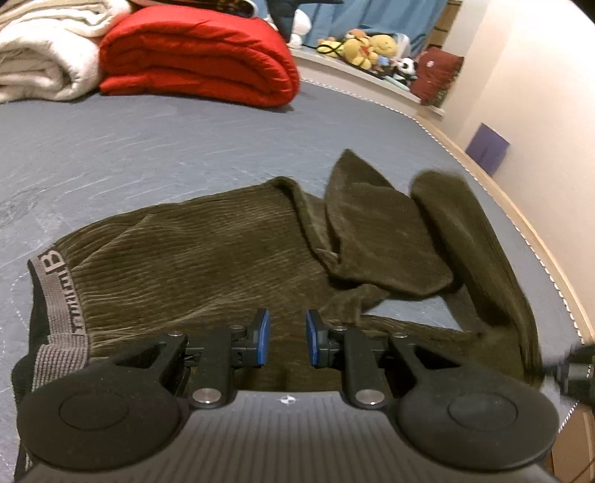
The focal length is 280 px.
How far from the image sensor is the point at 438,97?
4.152 feet

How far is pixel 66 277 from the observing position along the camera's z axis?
20.9 cm

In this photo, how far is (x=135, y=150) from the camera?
1.427ft

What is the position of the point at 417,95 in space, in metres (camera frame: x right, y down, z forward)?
(0.728, -0.894, 1.305)

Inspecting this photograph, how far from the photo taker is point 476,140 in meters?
1.186

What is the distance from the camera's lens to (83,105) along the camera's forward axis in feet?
1.676

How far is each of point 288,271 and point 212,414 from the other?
10.77 inches

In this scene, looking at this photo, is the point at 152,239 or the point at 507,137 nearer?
the point at 152,239

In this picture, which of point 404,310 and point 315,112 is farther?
point 315,112

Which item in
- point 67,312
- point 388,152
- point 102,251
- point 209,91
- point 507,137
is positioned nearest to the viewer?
point 67,312

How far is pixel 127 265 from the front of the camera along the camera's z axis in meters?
0.255

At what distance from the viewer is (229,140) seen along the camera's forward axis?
21.53 inches

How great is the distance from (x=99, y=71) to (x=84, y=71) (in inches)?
2.40

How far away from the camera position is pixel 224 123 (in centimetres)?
60.2

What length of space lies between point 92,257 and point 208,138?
38.2cm

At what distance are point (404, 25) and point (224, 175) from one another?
207.8 centimetres

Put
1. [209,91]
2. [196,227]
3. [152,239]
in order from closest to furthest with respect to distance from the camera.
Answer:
[152,239]
[196,227]
[209,91]

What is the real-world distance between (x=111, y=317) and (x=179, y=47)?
677 mm

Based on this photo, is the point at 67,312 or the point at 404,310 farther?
the point at 404,310

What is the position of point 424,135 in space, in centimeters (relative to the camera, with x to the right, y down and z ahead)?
(66.5, -57.3, 119.6)

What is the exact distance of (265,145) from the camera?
57.6cm

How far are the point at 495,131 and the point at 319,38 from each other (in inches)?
47.51

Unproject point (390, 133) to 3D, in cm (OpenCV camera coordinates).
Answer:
(38.5, -45.3, 96.9)
